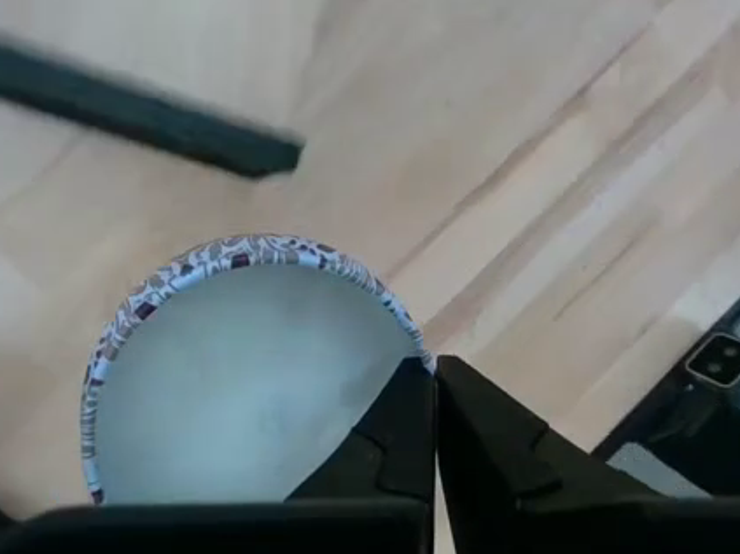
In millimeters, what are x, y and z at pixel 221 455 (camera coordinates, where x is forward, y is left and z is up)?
(103, 27, -33)

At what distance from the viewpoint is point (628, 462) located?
465 millimetres

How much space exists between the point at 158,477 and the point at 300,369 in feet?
0.101

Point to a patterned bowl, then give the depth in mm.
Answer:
[238, 378], 105 mm

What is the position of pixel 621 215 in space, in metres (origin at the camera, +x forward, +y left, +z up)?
(0.426, -0.190, 0.046)

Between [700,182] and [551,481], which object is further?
[700,182]

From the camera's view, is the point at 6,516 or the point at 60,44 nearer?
the point at 60,44

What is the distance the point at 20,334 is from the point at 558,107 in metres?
0.377

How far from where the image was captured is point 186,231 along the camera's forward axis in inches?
13.59

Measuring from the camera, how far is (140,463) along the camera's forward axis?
0.321 feet

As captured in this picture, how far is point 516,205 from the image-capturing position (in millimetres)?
401

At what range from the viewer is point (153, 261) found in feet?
1.126

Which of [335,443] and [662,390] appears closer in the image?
[335,443]

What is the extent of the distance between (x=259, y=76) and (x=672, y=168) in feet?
1.028

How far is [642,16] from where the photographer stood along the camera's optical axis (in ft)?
1.318

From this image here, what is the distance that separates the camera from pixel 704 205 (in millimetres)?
444

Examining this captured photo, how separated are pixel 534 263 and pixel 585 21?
0.562 ft

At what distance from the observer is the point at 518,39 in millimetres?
380
